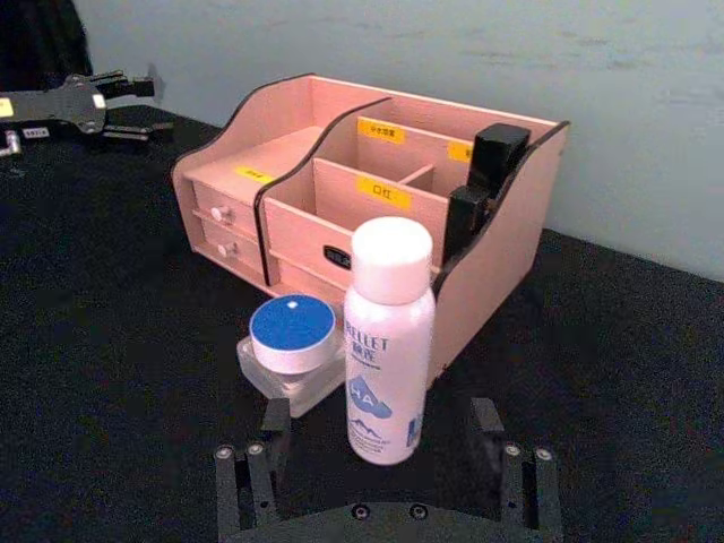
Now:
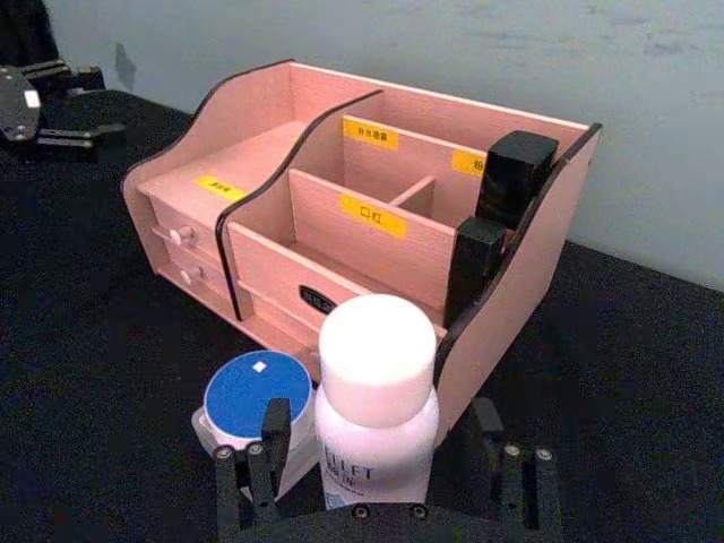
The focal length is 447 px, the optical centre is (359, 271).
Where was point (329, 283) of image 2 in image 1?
[349, 240]
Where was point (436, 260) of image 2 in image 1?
[434, 225]
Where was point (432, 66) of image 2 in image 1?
[432, 79]
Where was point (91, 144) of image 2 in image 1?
[146, 138]
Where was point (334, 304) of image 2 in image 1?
[352, 258]
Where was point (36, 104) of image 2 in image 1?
[102, 105]
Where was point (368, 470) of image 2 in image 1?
[384, 340]
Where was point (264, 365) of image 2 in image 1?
[296, 304]
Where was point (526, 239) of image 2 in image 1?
[505, 205]
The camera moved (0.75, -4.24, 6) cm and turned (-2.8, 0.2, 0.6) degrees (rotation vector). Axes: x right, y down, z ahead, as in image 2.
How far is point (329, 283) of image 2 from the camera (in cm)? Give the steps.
In image 1: (349, 240)
Lens distortion: small
With the camera's turn undone = (349, 240) rotated by (2.8, -0.2, -0.6) degrees = (347, 218)
Parallax in y = 218 - 283 = -65 px
Pixels from centre = 218 - 271 = -53 px
Depth = (focal length × move down - pixels from centre × move ahead) / parallax = (447 × (-4.24) - (-53) × 6) / (-65) = (-1895.28 - (-318)) / (-65) = -1577.28 / (-65) = 24.3 cm
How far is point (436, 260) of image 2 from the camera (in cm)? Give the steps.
In image 1: (434, 225)
Lens distortion: small
With the camera's turn undone = (434, 225) rotated by (2.8, -0.2, -0.6) degrees = (432, 202)
Parallax in y = 202 - 260 = -58 px
Pixels from centre = 202 - 271 = -69 px
Depth = (focal length × move down - pixels from centre × move ahead) / parallax = (447 × (-4.24) - (-69) × 6) / (-58) = (-1895.28 - (-414)) / (-58) = -1481.28 / (-58) = 25.5 cm
